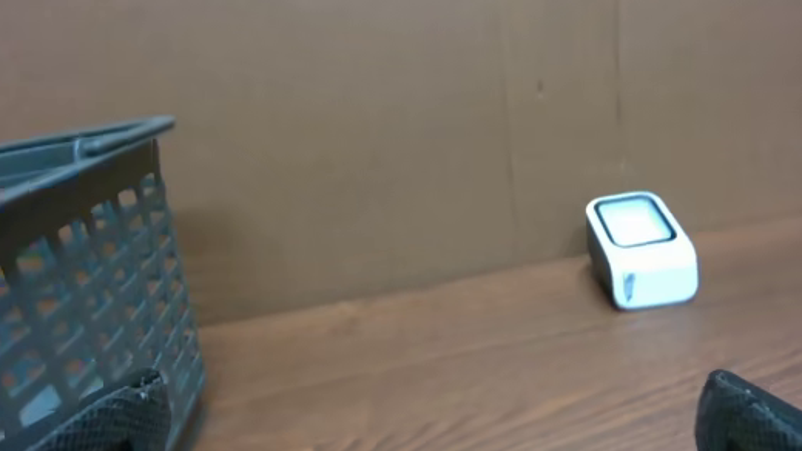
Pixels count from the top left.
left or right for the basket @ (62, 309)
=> Left.
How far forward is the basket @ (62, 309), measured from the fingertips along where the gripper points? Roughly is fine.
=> 15 cm.
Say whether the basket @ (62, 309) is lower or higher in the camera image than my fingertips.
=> Higher.
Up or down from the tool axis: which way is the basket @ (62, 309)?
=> Down.
